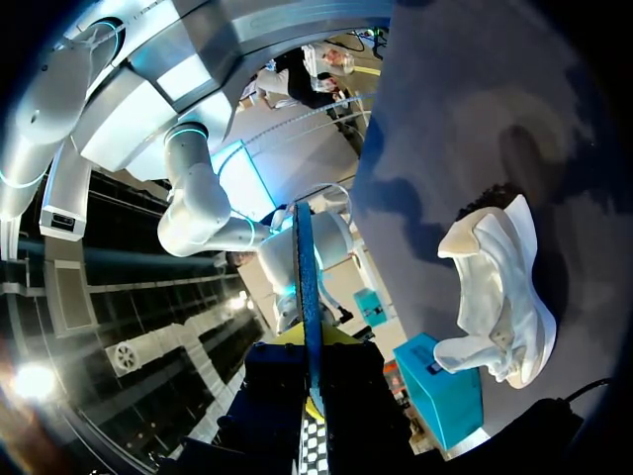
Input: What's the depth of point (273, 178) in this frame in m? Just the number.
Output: 2.24
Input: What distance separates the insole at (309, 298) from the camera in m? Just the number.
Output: 0.09
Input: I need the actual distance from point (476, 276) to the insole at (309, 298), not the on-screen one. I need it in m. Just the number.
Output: 0.24
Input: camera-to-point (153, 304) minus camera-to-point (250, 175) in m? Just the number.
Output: 1.59
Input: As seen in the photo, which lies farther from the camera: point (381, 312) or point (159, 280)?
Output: point (159, 280)
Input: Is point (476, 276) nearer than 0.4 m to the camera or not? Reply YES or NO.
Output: YES
